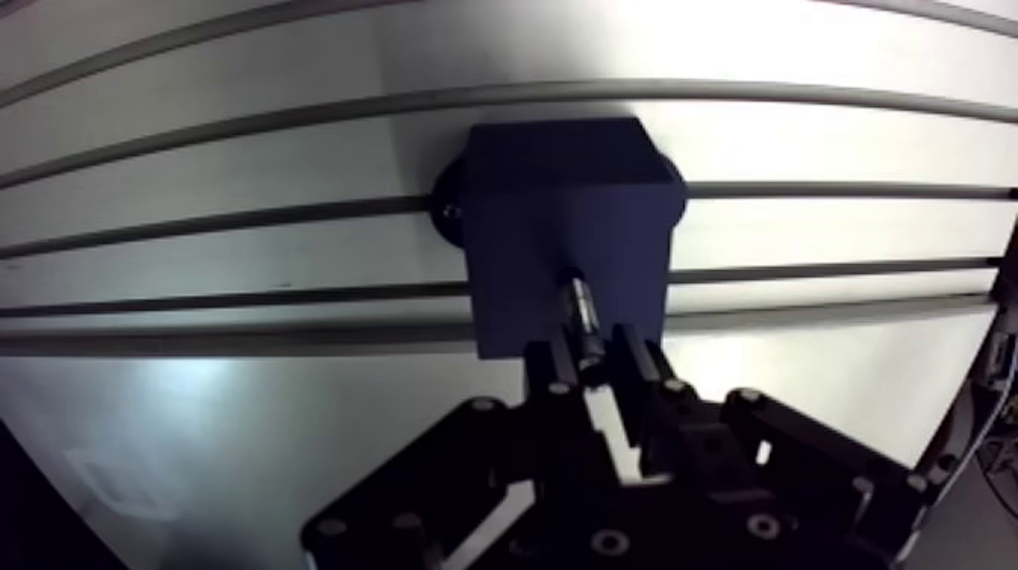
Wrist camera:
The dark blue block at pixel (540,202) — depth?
7.6 inches

